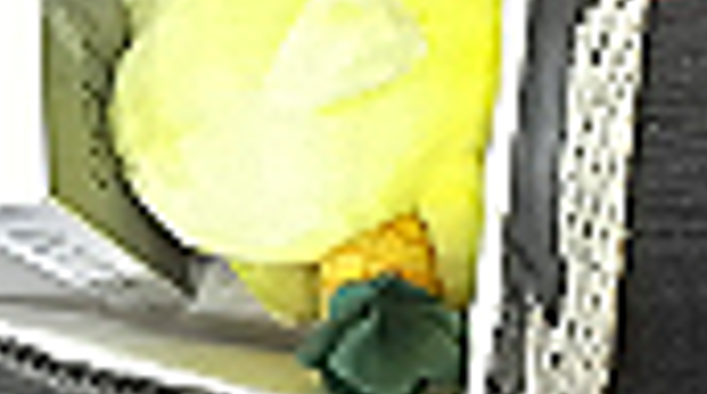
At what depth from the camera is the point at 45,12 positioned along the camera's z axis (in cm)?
30.0

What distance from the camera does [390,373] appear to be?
11.02 inches

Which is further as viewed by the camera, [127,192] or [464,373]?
[127,192]

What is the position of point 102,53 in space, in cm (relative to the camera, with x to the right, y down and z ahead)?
(-12.9, -7.4, 37.5)

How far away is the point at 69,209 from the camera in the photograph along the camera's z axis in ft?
0.963

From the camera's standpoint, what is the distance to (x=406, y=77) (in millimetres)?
319

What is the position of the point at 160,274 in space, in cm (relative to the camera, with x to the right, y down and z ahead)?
(-11.2, 4.6, 42.5)

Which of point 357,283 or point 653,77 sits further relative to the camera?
point 653,77

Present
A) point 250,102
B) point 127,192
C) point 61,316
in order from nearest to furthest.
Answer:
point 250,102, point 127,192, point 61,316

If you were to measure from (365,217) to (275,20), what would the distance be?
0.325 feet

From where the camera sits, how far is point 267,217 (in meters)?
0.330

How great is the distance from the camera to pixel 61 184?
291 mm

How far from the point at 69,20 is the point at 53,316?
0.658 ft

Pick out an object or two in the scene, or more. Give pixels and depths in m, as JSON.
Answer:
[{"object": "yellow plush toy", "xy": [308, 110], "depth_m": 0.307}, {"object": "basket", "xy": [604, 217], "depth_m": 0.352}]

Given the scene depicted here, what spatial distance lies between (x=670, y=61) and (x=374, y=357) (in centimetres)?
25.1

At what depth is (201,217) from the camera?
0.341 meters

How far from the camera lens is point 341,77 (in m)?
0.286
